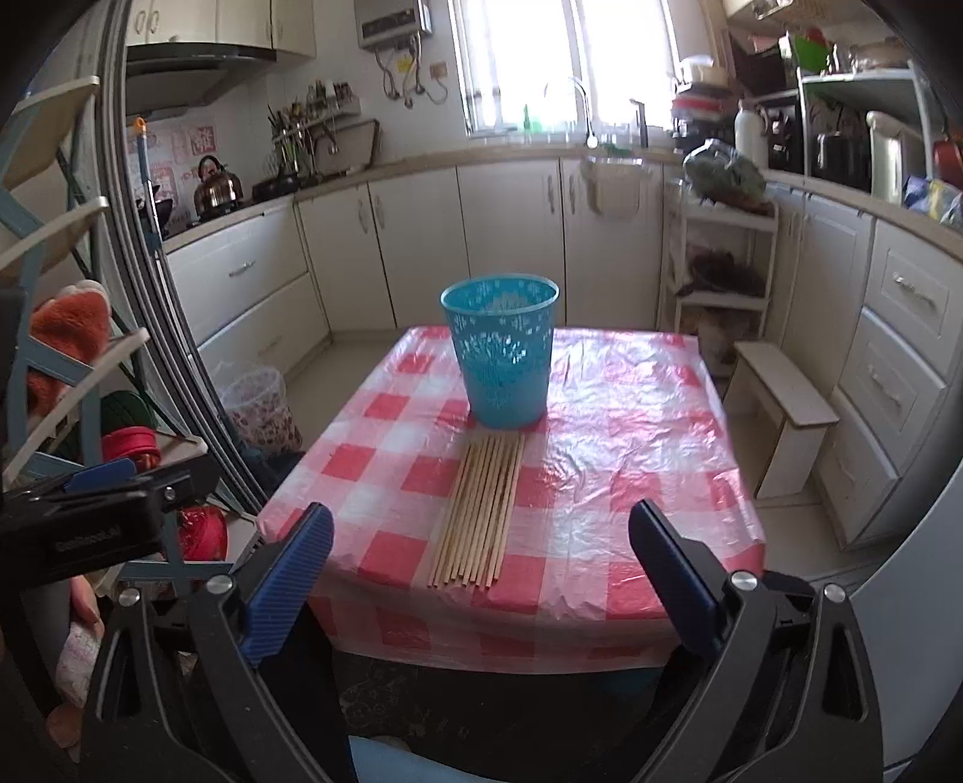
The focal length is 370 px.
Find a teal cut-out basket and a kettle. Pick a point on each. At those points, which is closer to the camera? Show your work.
Teal cut-out basket: at (499, 319), depth ≈ 35.2 cm
Kettle: at (218, 197), depth ≈ 106.3 cm
Comparison: 35.2 < 106.3
Closer: teal cut-out basket
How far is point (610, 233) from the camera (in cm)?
114.6
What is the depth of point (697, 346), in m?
0.55
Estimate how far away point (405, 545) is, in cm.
31.9
